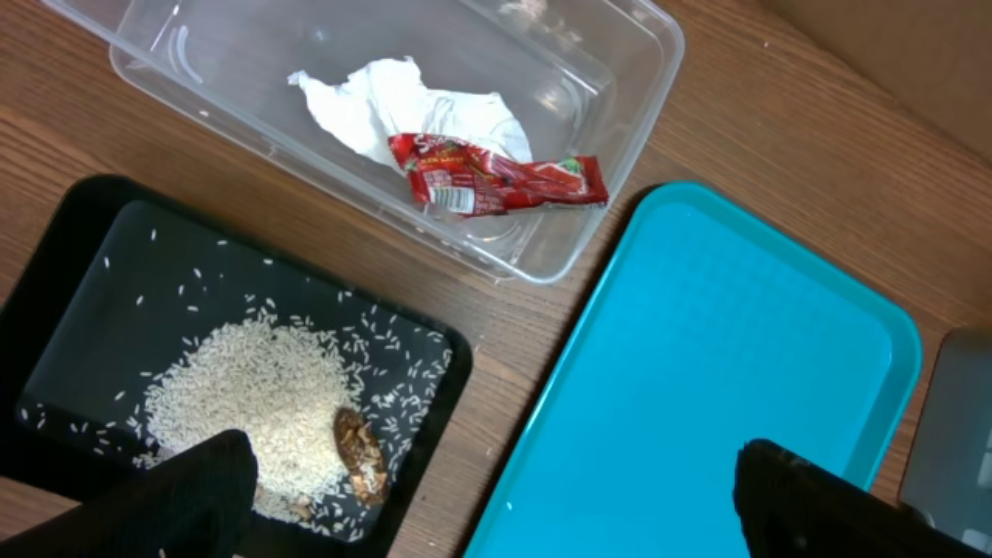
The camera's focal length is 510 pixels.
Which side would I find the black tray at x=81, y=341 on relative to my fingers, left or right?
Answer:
Left.
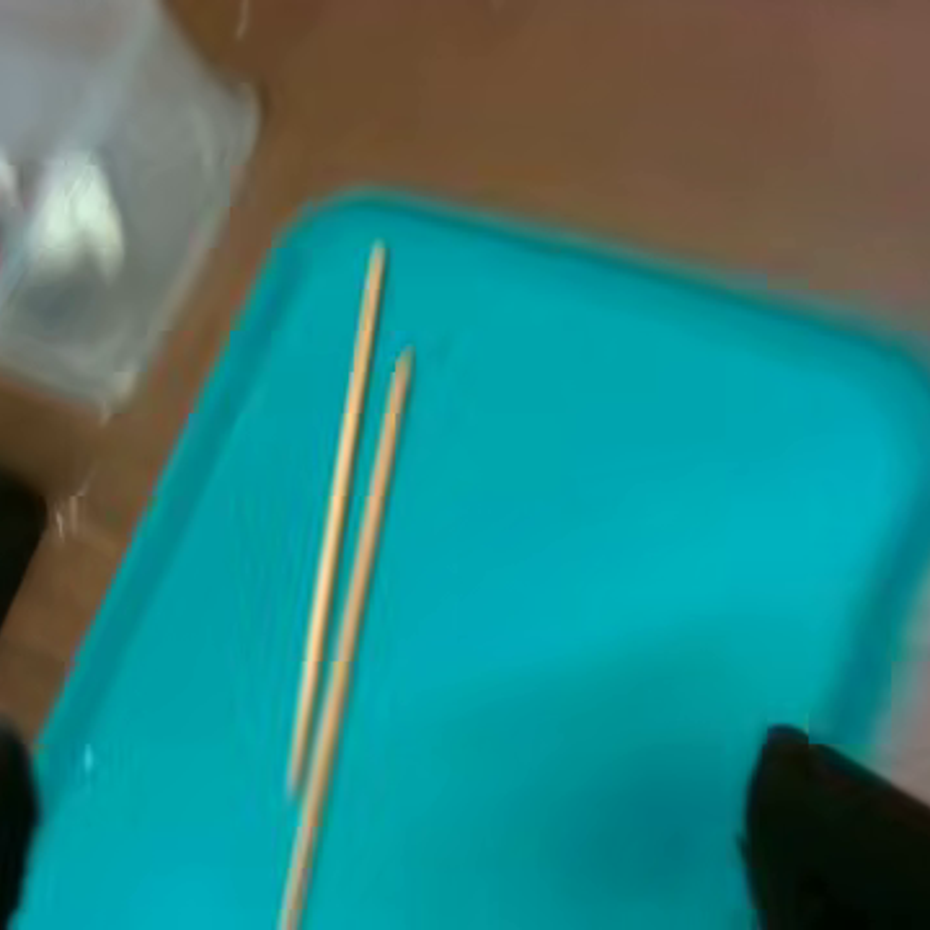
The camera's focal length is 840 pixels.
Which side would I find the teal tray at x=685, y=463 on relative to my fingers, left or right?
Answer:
Right.
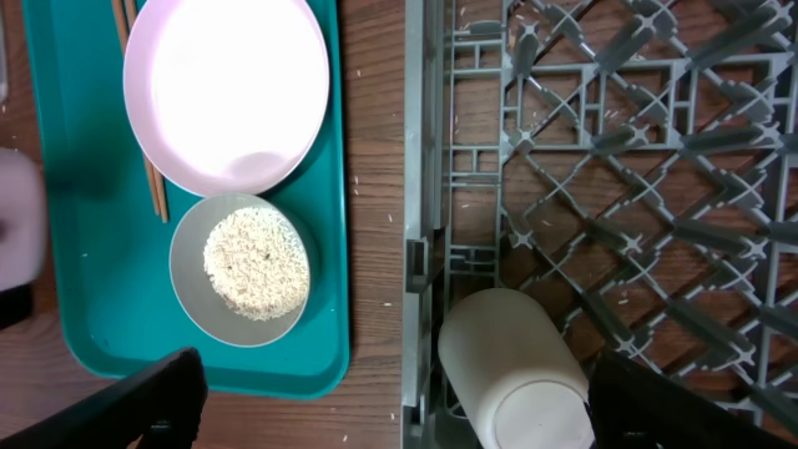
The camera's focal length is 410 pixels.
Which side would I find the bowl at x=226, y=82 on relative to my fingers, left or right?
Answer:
Left.
